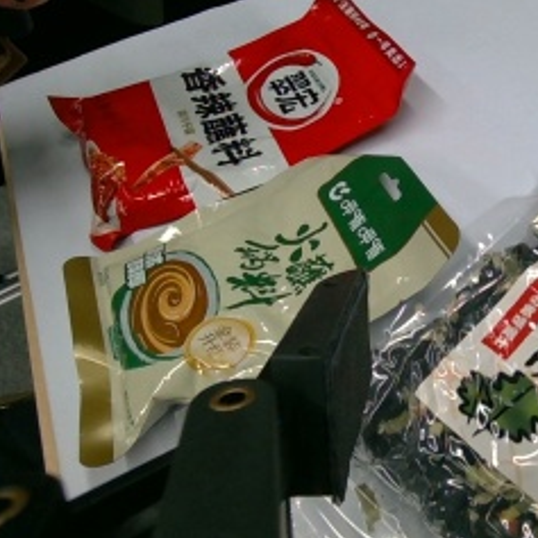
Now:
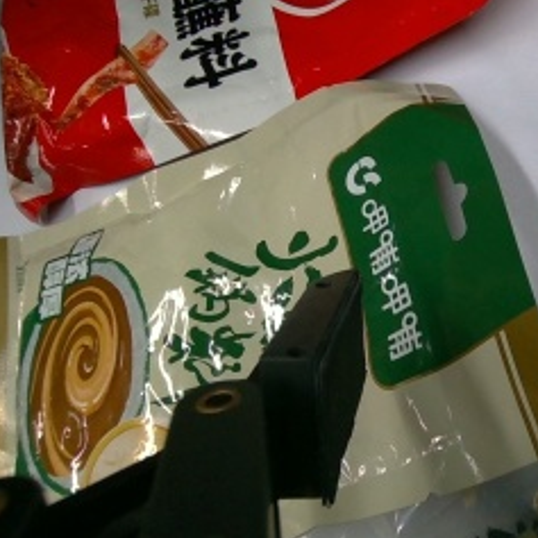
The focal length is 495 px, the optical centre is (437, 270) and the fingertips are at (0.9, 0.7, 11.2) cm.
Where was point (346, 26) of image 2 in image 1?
[314, 132]
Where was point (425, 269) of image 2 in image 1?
[381, 218]
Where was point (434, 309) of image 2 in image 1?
[389, 233]
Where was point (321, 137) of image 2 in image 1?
[310, 179]
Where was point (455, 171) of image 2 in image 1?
[391, 175]
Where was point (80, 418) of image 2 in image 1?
[175, 324]
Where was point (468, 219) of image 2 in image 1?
[402, 190]
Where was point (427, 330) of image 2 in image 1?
[387, 243]
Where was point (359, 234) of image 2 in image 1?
[340, 217]
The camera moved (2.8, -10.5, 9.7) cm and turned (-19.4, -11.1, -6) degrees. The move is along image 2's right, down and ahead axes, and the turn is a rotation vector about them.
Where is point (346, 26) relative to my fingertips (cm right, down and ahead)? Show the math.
Same point in image 1: (314, 132)
Lens distortion: small
Without the rotation = (314, 132) rotated by (19.4, 11.1, 6) degrees = (427, -78)
Disparity in y = -78 − 26 = -104 px
Pixels from centre = -78 − 270 = -348 px
Depth = (focal length × move down − pixels from centre × move ahead) / disparity = (495 × (-10.5) − (-348) × 9.7) / (-104) = (-5197.5 − (-3375.6)) / (-104) = -1821.9 / (-104) = 17.5 cm
Right of the camera = (x − centre x) × depth / focal length = (346 − 437) × 17.5 / 495 = -3.2 cm
Down from the camera = (y − centre y) × depth / focal length = (26 − 270) × 17.5 / 495 = -8.6 cm
From the fingertips = (right, down, depth) − fingertips = (-3.2, -8.6, 17.5) − (0.9, 0.7, 11.2) = (-4.1, -9.3, 6.3) cm
Between the fingers? no
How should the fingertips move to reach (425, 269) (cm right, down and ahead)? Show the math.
Same point in image 1: (381, 218)
Lens distortion: small
Without the rotation = (381, 218) rotated by (19.4, 11.1, 6) degrees = (493, 34)
Disparity in y = 34 − 269 = -235 px
Pixels from centre = 34 − 270 = -236 px
Depth = (focal length × move down − pixels from centre × move ahead) / disparity = (495 × (-10.5) − (-236) × 9.7) / (-235) = (-5197.5 − (-2289.2)) / (-235) = -2908.3 / (-235) = 12.4 cm
Right of the camera = (x − centre x) × depth / focal length = (425 − 437) × 12.4 / 495 = -0.3 cm
Down from the camera = (y − centre y) × depth / focal length = (269 − 270) × 12.4 / 495 = 0.0 cm
From the fingertips = (right, down, depth) − fingertips = (-0.3, 0.0, 12.4) − (0.9, 0.7, 11.2) = (-1.2, -0.7, 1.2) cm
Between the fingers? maybe
